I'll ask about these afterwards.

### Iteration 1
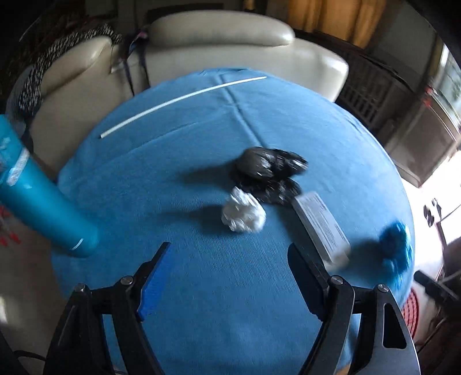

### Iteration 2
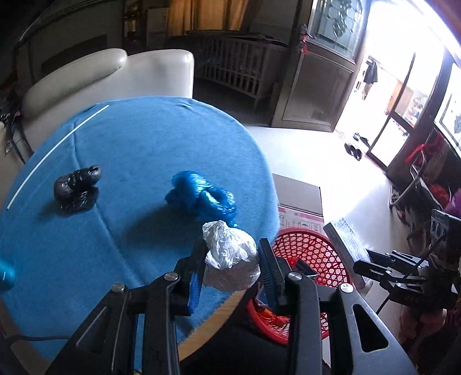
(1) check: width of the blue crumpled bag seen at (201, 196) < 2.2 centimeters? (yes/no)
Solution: No
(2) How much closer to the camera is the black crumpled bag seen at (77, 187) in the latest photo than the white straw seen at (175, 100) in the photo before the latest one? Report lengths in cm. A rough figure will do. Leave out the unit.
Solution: 15
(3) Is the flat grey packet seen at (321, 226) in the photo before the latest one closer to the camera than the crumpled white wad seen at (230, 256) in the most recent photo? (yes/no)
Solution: No
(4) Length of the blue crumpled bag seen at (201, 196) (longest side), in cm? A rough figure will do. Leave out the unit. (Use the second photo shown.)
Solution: 11
